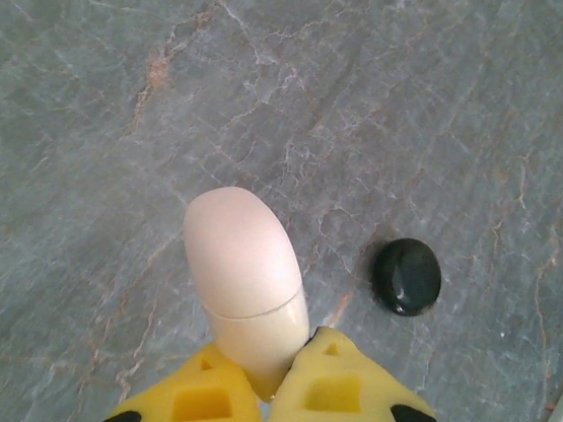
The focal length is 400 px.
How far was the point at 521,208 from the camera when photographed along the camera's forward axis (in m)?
0.35

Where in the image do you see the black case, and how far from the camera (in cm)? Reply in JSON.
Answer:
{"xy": [408, 276], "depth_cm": 24.8}

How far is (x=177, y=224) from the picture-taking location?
0.658ft

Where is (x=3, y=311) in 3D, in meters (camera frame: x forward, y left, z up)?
(0.160, 0.116, -0.042)

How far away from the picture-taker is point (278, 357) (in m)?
0.07

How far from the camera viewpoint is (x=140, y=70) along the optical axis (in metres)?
0.20

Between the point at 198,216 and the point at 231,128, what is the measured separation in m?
0.15

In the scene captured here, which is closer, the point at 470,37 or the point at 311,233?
the point at 311,233

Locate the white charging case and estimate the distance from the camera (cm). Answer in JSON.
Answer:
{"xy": [243, 274], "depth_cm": 7.1}

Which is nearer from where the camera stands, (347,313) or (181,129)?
(181,129)

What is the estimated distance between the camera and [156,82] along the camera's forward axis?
20.5 cm

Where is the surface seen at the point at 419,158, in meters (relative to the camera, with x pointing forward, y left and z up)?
(0.293, -0.099, 0.038)

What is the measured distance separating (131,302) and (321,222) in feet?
0.39

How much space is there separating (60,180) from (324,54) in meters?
0.18

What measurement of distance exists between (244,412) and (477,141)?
0.32 m

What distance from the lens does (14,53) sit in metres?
0.17

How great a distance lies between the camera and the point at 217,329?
0.243 feet

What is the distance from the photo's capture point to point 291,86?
0.25 meters

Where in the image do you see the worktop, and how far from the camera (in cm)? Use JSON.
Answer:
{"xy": [399, 90], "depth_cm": 29.2}

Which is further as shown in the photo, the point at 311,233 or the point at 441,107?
the point at 441,107
